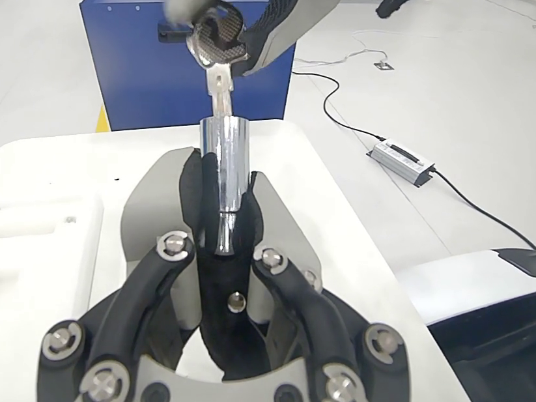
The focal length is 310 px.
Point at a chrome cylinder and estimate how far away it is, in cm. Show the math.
Pixel: (224, 137)
Endpoints: (224, 115), (226, 255)
Size in pixels = √((226 − 224)² + (255 − 115)²) = 140 px
Actual size ≈ 5.0 cm
Distance from the camera = focal length × actual size ÷ size in pixels = 310 × 5.0 ÷ 140 = 11.1 cm
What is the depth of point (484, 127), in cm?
181.5
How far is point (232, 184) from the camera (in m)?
0.109
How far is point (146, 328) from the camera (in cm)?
7.3
